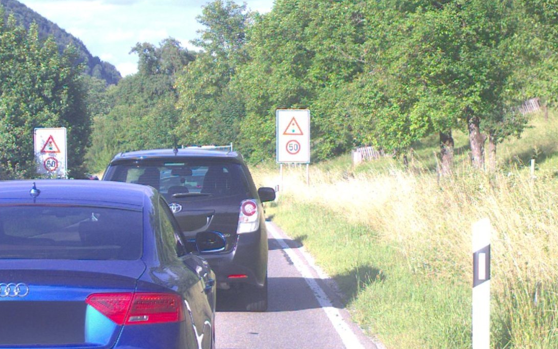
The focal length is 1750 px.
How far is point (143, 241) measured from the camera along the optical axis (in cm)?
796

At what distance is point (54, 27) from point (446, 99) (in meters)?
38.8

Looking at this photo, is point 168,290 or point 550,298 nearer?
point 168,290

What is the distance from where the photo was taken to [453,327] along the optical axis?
13.7 meters

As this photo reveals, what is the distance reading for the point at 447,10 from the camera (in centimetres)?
3919

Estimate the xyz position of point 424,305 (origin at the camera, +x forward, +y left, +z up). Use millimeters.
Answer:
(15852, -1313, -1179)

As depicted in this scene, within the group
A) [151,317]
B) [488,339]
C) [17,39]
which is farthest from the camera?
[17,39]

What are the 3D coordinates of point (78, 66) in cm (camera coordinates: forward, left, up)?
(7503, 863, 464)

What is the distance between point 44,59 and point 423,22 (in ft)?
124

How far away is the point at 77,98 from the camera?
246 feet

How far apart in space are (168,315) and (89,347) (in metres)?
0.40

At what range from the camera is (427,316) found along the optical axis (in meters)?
14.9

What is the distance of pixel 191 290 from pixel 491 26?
3097 centimetres

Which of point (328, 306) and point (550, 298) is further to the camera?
point (328, 306)

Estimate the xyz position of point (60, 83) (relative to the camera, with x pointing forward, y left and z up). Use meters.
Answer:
(74.09, 9.27, 3.82)

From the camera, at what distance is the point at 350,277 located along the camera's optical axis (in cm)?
2176

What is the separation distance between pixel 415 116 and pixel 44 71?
33.0 m

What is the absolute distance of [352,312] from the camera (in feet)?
56.9

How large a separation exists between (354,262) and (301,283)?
282 cm

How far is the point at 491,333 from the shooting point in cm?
1250

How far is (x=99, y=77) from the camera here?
76114mm

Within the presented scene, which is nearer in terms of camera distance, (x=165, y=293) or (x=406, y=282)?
(x=165, y=293)

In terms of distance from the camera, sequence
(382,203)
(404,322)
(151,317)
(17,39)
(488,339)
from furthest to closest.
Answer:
(17,39)
(382,203)
(404,322)
(488,339)
(151,317)
